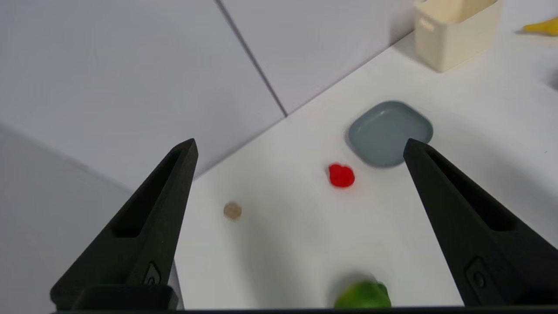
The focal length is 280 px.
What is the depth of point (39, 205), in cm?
43.8
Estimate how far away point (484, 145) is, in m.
0.473
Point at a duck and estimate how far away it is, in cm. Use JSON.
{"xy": [341, 175], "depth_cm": 53.0}
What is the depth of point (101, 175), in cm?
58.2
